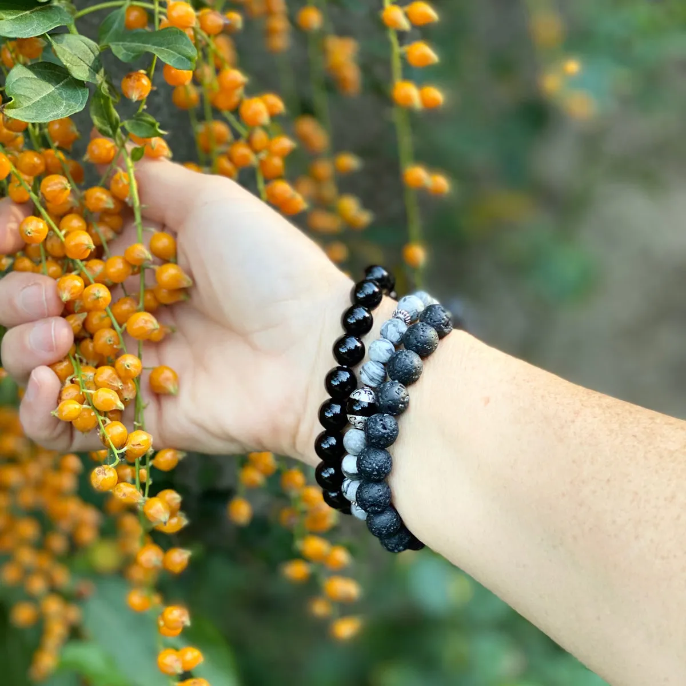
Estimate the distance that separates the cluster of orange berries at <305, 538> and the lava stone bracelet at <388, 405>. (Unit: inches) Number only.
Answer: 2.2
